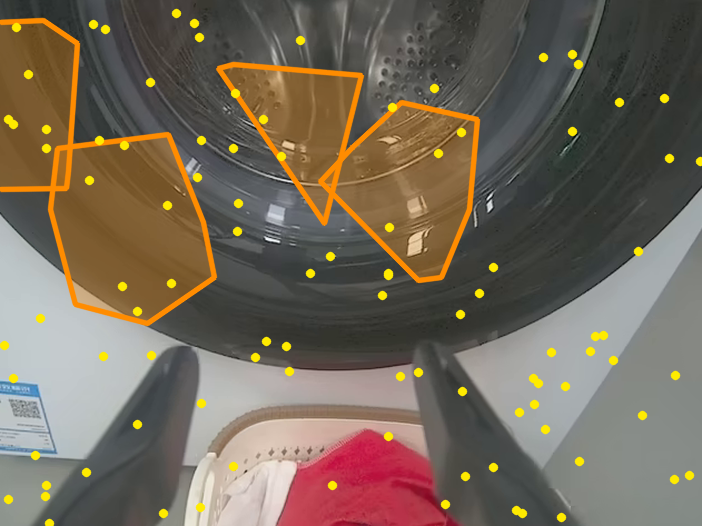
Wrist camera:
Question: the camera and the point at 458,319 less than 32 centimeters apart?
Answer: nope

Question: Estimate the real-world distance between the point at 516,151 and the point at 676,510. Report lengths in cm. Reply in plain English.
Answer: The vector from the point at 516,151 to the point at 676,510 has a length of 58.0 centimeters.

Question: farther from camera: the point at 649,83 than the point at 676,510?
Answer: nope

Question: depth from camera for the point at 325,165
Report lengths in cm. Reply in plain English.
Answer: The point at 325,165 appears at a camera distance of 42.2 centimeters.

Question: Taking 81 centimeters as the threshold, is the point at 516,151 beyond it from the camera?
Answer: nope

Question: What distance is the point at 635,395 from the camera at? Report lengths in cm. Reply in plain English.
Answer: The camera is separated from the point at 635,395 by 86.6 centimeters.

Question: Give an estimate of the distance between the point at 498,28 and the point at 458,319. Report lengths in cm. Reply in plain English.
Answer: The straight-line distance between the point at 498,28 and the point at 458,319 is 20.5 centimeters.

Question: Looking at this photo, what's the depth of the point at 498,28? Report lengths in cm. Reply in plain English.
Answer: The z-distance from the camera to the point at 498,28 is 37.3 centimeters.

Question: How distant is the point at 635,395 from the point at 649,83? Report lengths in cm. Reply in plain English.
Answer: The 3D distance between the point at 649,83 and the point at 635,395 comes to 65.9 centimeters.

